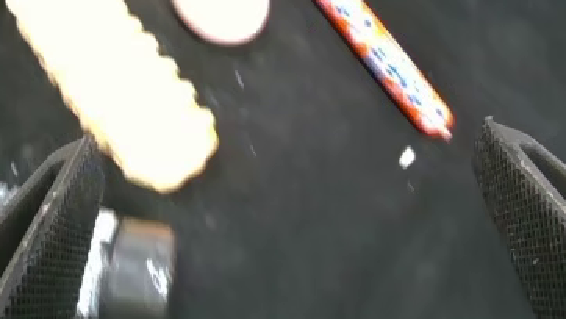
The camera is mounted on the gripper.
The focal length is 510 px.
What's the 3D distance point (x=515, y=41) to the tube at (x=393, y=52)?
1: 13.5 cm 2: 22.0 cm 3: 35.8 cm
2: 22.0 cm
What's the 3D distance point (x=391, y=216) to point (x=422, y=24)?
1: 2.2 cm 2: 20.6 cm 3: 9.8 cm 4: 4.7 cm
2: 20.6 cm
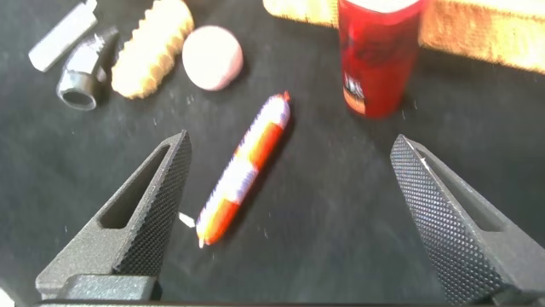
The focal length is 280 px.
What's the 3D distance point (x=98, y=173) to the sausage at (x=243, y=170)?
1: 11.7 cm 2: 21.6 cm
2: 21.6 cm
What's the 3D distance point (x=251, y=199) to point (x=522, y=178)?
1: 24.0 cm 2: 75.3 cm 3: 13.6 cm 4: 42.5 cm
1: 24.0 cm
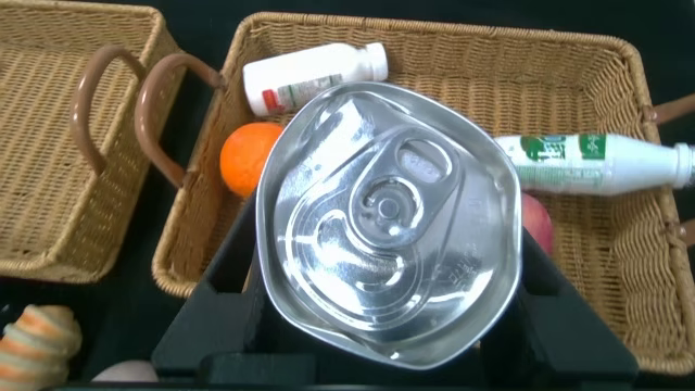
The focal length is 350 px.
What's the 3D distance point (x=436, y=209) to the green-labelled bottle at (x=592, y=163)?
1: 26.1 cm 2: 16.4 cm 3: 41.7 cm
1: 26.1 cm
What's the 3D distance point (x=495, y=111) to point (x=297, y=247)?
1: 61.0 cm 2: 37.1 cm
2: 37.1 cm
